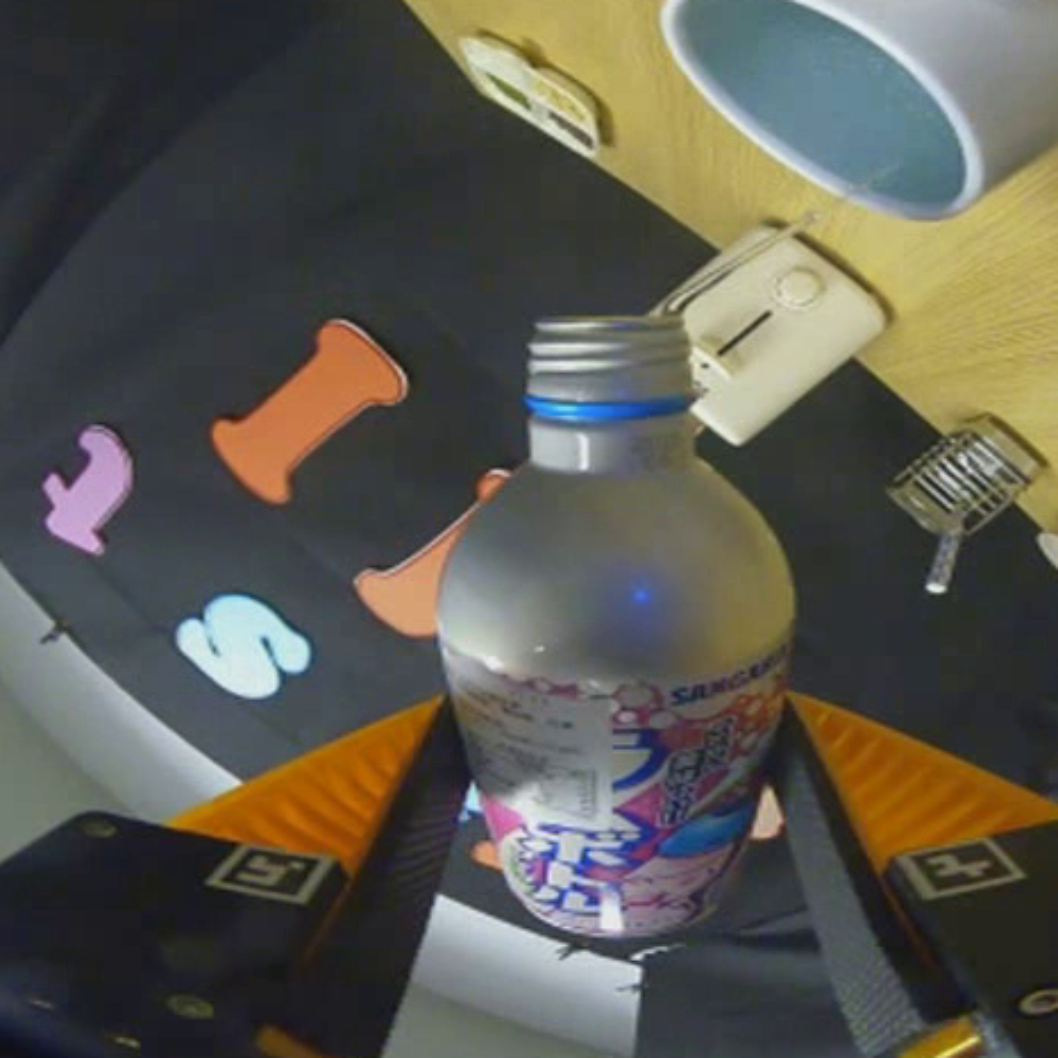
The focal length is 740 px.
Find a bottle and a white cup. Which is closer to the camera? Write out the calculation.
Bottle: pixel (611, 598), depth: about 10.4 cm
White cup: pixel (934, 30), depth: about 7.6 cm
Compare the depths: 7.6 < 10.4
Answer: white cup
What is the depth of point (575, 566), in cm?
10.7
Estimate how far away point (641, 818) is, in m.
0.111
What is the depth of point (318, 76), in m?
0.743
